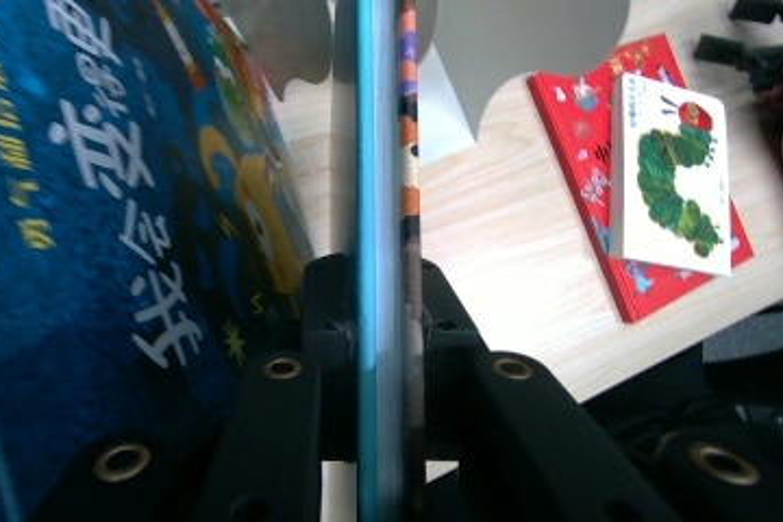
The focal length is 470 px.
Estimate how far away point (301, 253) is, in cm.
31.0
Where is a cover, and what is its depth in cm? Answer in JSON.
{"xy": [75, 135], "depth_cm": 12.7}
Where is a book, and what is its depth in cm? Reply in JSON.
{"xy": [670, 177], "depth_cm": 44.1}
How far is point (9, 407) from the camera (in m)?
0.089
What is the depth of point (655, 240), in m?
0.427
